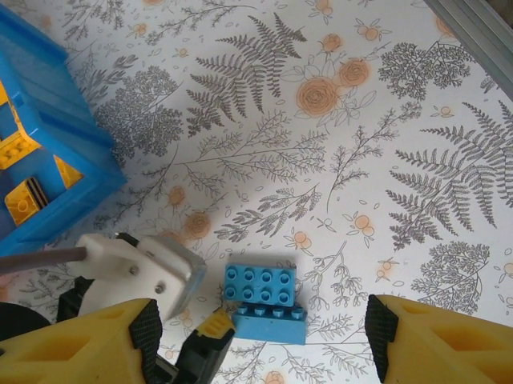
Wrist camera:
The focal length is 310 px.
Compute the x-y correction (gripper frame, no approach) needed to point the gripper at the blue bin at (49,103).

left: 0.191m; up: 0.025m

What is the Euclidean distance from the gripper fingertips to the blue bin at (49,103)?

around 0.294m

